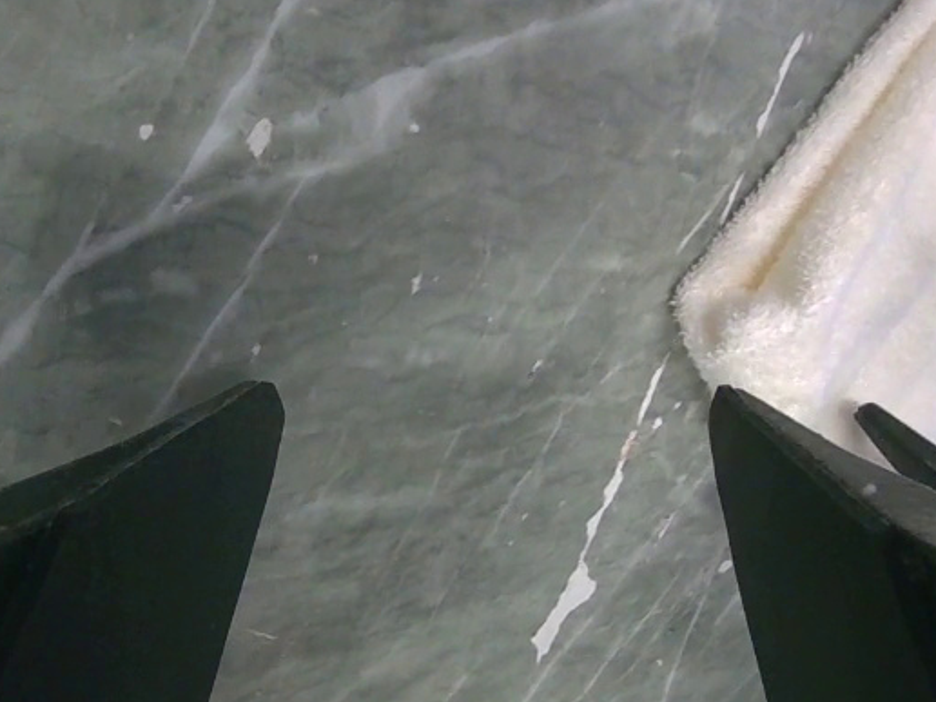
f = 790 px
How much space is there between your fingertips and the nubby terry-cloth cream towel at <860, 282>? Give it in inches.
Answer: 5.5 inches
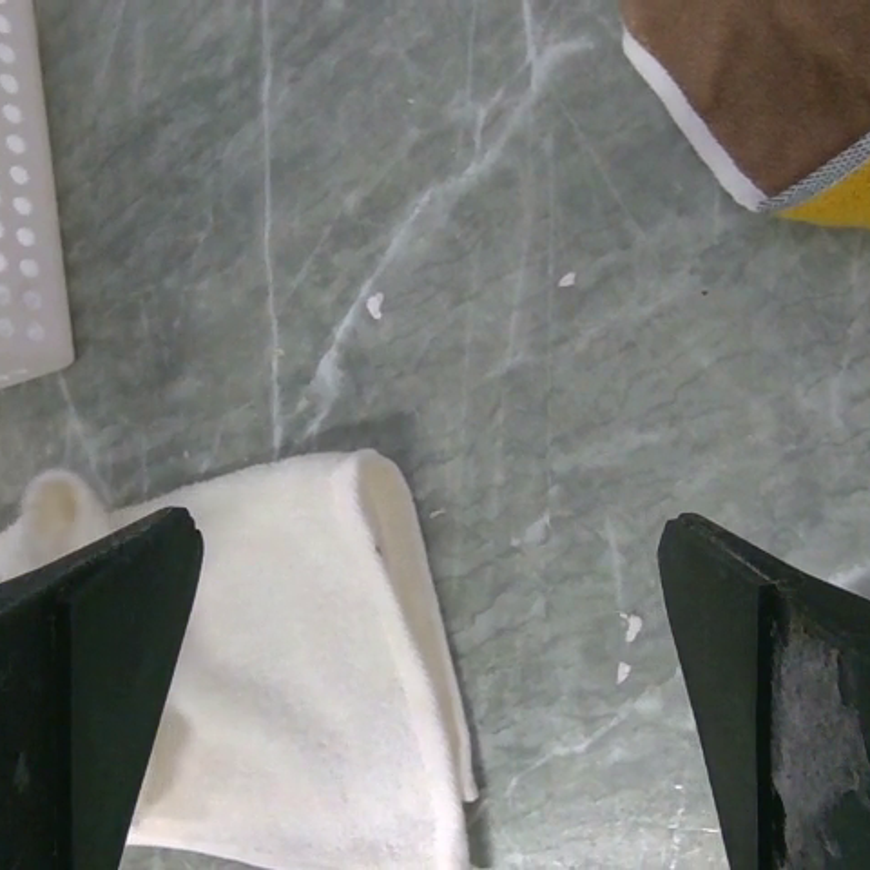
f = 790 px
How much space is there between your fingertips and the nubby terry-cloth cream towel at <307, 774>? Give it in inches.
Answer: 8.4 inches
